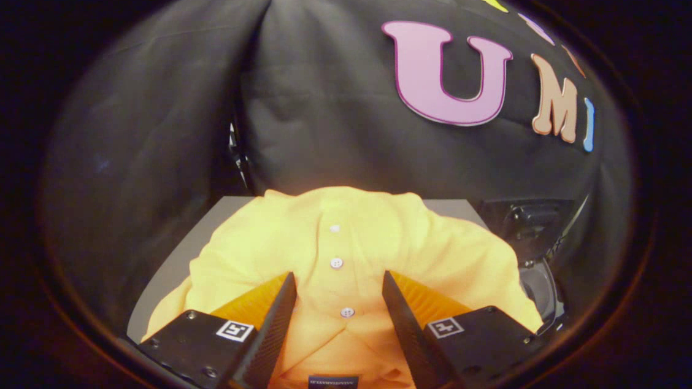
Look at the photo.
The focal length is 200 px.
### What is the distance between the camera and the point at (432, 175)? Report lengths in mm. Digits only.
482

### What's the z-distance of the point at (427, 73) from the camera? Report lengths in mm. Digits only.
335

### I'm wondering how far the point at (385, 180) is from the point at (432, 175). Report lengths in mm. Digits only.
123

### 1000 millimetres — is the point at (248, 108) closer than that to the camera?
yes

